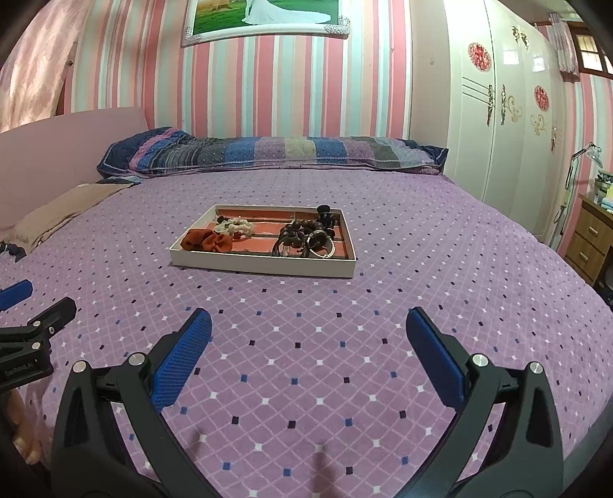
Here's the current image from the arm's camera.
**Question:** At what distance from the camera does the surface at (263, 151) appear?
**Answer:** Somewhere near 118.2 centimetres.

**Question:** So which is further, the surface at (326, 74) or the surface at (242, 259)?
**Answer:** My answer is the surface at (326, 74).

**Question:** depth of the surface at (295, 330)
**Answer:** I'd say 28.2 centimetres.

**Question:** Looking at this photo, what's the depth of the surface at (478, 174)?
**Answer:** Around 124.2 centimetres.

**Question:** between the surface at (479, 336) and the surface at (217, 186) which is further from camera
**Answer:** The surface at (217, 186) is further.

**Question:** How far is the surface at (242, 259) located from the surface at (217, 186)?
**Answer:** Roughly 64.4 centimetres in a straight line.

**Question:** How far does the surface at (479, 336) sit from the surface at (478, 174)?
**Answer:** roughly 148.7 centimetres

